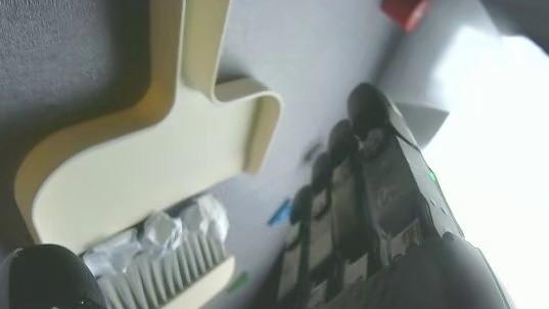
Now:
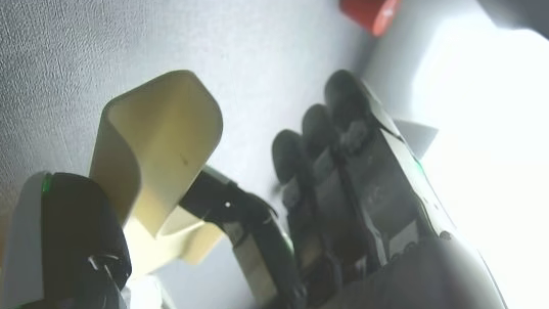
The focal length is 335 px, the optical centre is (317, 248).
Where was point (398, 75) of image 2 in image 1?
[418, 65]
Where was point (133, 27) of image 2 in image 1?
[255, 10]
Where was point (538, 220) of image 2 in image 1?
[525, 196]
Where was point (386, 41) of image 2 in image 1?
[413, 36]
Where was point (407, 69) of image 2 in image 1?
[427, 61]
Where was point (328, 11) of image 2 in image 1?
[372, 9]
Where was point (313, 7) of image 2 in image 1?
[363, 5]
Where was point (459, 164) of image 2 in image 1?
[463, 144]
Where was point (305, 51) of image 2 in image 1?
[351, 39]
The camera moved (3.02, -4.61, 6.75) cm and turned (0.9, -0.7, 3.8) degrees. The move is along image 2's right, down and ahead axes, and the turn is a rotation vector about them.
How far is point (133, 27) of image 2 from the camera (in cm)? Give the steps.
Same point in image 1: (255, 10)
Lens distortion: small
Corrected for the turn = (255, 10) rotated by (-0.9, 0.7, -3.8) degrees = (245, 23)
Disparity in x = 245 - 133 = 112 px
Pixels from centre = 245 - 317 = -72 px
Depth = (focal length × move right - pixels from centre × move ahead) / disparity = (335 × 3.02 - (-72) × 6.75) / 112 = (1011.7 - (-486)) / 112 = 1497.7 / 112 = 13.4 cm
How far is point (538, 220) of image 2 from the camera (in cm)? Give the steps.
Same point in image 1: (525, 196)
Lens distortion: small
Corrected for the turn = (525, 196) rotated by (-0.9, 0.7, -3.8) degrees = (526, 187)
Disparity in y = 187 - 220 = -33 px
Pixels from centre = 187 - 248 = -61 px
Depth = (focal length × move down - pixels from centre × move ahead) / disparity = (335 × (-4.61) - (-61) × 6.75) / (-33) = (-1544.35 - (-411.75)) / (-33) = -1132.6 / (-33) = 34.3 cm
